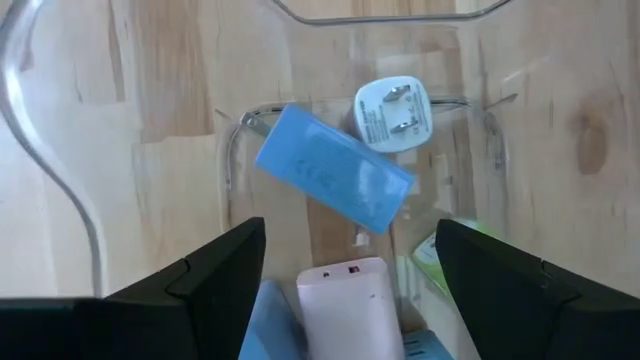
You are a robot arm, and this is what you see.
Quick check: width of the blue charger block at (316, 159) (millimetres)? 26 mm
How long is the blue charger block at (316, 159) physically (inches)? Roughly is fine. 2 in
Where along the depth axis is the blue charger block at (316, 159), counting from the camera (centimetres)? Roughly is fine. 12 cm
